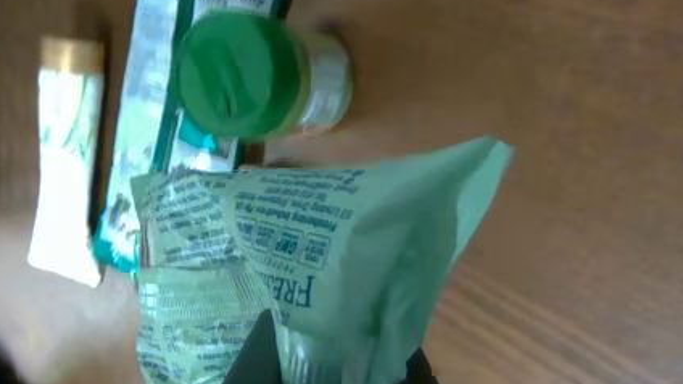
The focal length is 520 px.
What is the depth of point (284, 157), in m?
0.350
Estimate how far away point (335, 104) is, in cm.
30.0
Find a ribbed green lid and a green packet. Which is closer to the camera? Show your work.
Ribbed green lid: pixel (237, 60), depth ≈ 25.8 cm
Green packet: pixel (358, 289), depth ≈ 7.7 cm
Compare the depths: 7.7 < 25.8
Answer: green packet
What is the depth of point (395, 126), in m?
0.307
